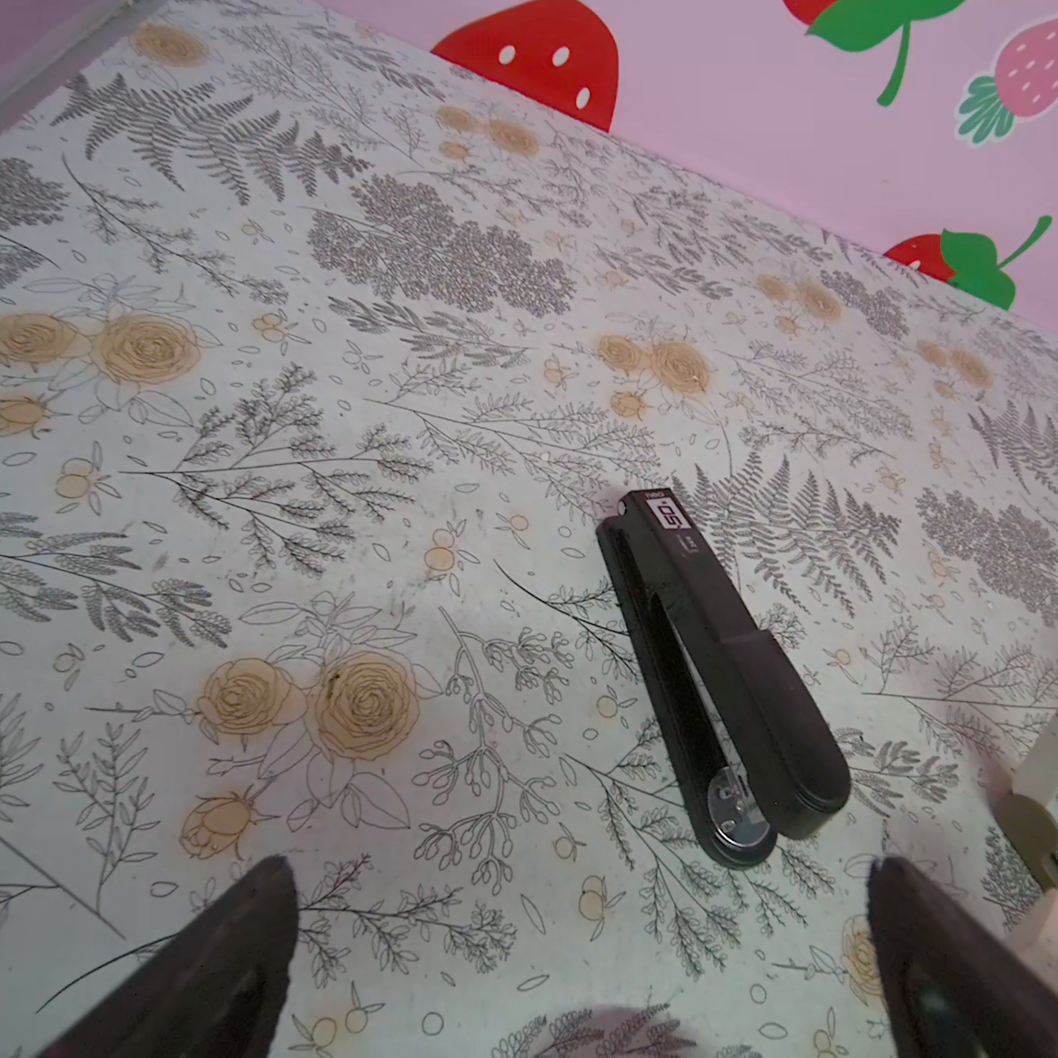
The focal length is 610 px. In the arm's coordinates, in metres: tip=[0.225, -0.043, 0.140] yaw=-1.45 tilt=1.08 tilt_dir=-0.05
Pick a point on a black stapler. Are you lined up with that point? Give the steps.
Black stapler: pixel (722, 678)
Going straight down, the gripper lands at: (455, 938)
Offset right in the picture ≈ 0.084 m
Offset up in the picture ≈ 0.075 m
Picture right, in the arm's axes = (cos(yaw), sin(yaw)) = (cos(-1.45), sin(-1.45)) = (0.121, -0.993)
Picture up, in the arm's axes = (-sin(yaw), cos(yaw)) = (0.993, 0.121)
Move = offset right × picture right + offset up × picture up = 0.084 × (0.121, -0.993) + 0.075 × (0.993, 0.121) = (0.085, -0.074) m
New position = tip + move = (0.225, -0.043) + (0.085, -0.074) = (0.310, -0.117) m
Length of the move = √(0.085² + (-0.074)²) = 0.113 m
Lined up (within 0.02 m)? 0.113 ≥ 0.02, so no
